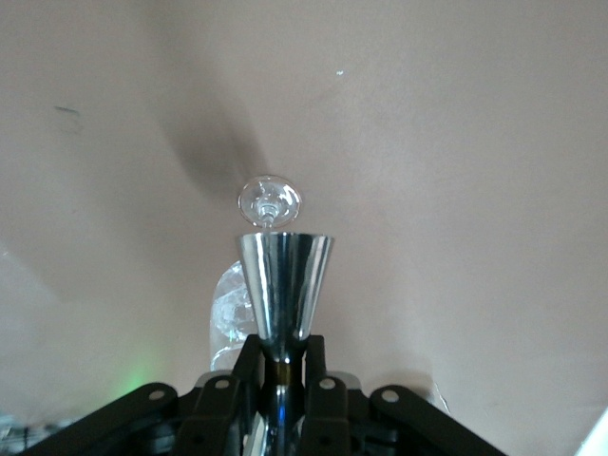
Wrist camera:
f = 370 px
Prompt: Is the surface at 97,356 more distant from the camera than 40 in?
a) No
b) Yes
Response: a

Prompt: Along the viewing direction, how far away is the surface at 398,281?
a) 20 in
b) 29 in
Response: a

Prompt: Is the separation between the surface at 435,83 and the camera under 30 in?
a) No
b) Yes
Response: b

